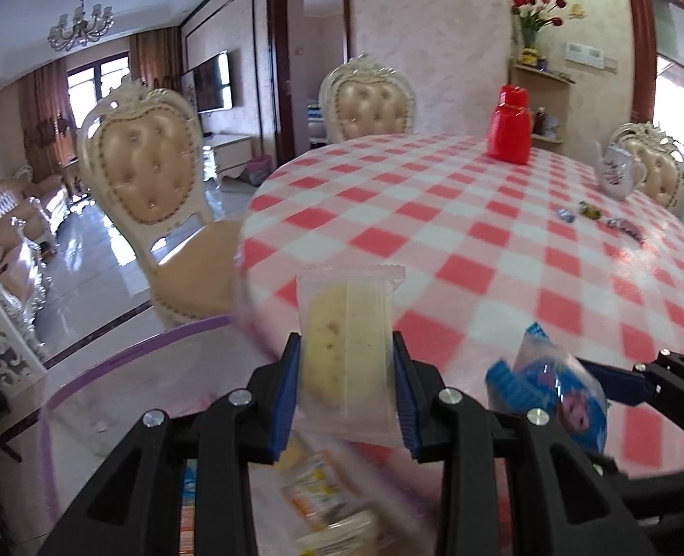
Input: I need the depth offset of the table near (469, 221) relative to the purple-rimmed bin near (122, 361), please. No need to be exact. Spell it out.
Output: seventeen centimetres
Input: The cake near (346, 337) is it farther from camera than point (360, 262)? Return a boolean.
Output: false
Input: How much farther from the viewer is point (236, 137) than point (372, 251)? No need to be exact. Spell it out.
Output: two hundred fifty-four centimetres
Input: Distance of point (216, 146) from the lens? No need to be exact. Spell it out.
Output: two hundred sixty centimetres
